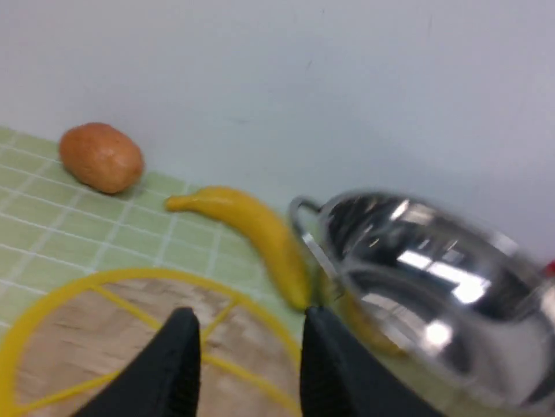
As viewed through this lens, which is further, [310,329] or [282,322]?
[282,322]

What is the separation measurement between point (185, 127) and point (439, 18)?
248 mm

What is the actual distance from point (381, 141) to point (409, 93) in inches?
2.03

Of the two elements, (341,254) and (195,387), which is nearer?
(195,387)

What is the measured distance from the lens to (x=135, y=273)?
15.15 inches

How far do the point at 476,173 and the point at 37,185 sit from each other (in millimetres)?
429

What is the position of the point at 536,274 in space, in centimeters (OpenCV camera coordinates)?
(23.4, 6.0, 49.3)

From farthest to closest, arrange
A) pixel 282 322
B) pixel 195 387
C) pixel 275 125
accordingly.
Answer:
pixel 275 125 > pixel 282 322 > pixel 195 387

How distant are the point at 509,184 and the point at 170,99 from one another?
0.361 metres

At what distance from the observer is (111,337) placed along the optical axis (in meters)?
0.309

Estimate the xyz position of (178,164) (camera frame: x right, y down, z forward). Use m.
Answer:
(-0.101, -0.045, 0.527)

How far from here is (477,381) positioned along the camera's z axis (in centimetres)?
44.3

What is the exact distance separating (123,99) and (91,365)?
278 mm

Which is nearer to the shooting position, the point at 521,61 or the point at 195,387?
the point at 195,387

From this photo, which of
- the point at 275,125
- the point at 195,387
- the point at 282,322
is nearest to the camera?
the point at 195,387

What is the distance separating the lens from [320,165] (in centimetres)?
53.5

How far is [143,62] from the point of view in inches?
18.30

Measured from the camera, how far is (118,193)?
18.89 inches

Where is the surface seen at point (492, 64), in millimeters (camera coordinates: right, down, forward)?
(196, -132, 497)

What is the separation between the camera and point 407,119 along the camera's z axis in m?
0.516

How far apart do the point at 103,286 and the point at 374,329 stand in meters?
0.191

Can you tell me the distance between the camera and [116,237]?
16.72 inches

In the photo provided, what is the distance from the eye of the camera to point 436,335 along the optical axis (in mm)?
482
